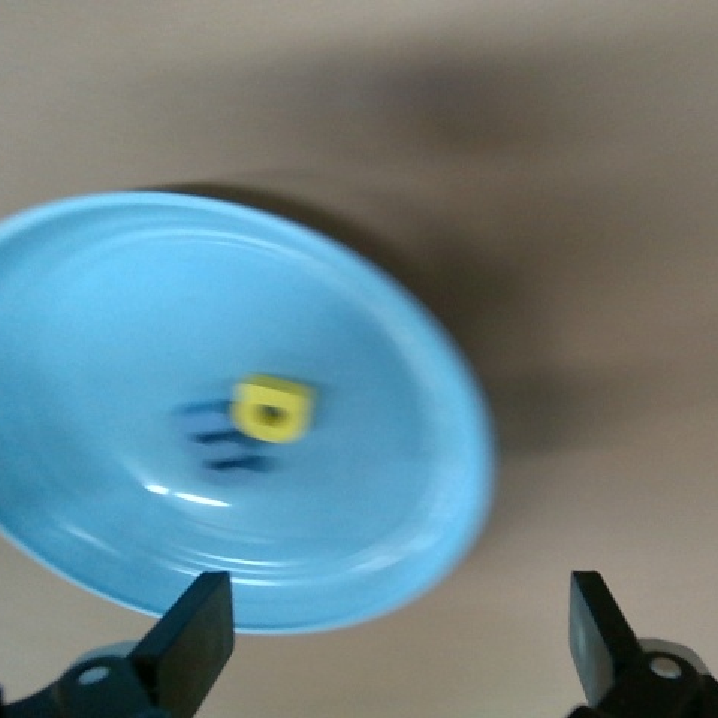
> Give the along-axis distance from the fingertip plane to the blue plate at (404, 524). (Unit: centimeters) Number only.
7.1
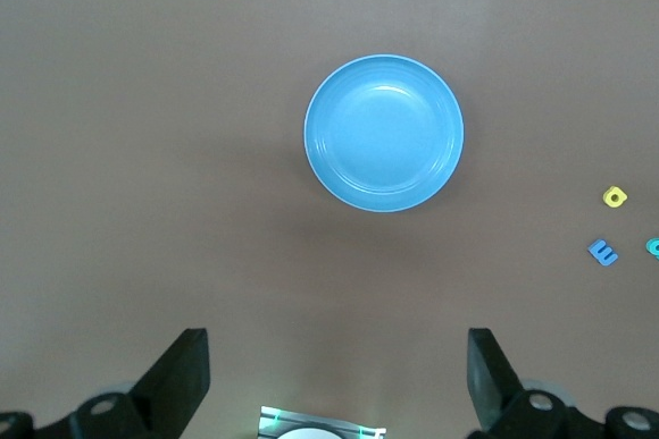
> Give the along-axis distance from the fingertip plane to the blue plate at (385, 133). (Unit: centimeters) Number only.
40.5
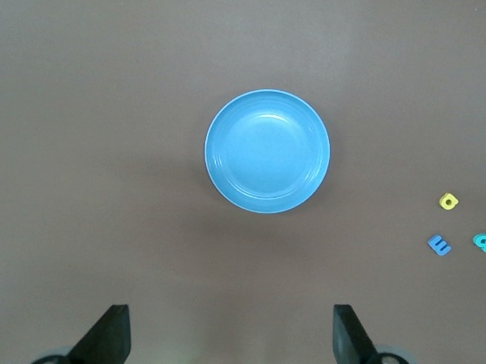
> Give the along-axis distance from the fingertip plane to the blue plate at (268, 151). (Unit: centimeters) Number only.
40.5
